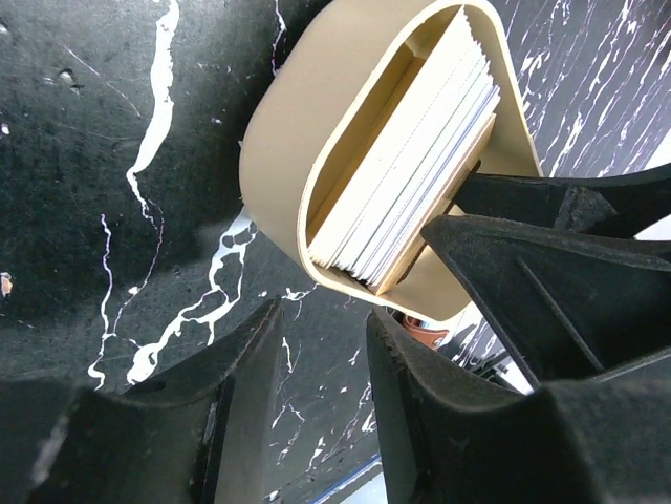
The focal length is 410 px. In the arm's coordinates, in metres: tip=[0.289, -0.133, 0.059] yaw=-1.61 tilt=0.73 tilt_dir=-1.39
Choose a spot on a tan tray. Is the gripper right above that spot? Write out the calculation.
Tan tray: at (354, 60)
Going straight down, the gripper lands at: (257, 249)
Gap right in the picture ≈ 0.017 m
Gap up in the picture ≈ 0.080 m
Picture right, in the arm's axes = (cos(yaw), sin(yaw)) = (cos(-1.61), sin(-1.61)) = (-0.039, -0.999)
Picture up, in the arm's axes = (-sin(yaw), cos(yaw)) = (0.999, -0.039)
Move = gap right × picture right + gap up × picture up = 0.017 × (-0.039, -0.999) + 0.080 × (0.999, -0.039) = (0.079, -0.020) m
New position = tip + move = (0.289, -0.133) + (0.079, -0.020) = (0.368, -0.153) m
Distance to move = √(0.079² + (-0.020)²) = 0.081 m
Lined up (within 0.02 m)? 0.081 ≥ 0.02, so no
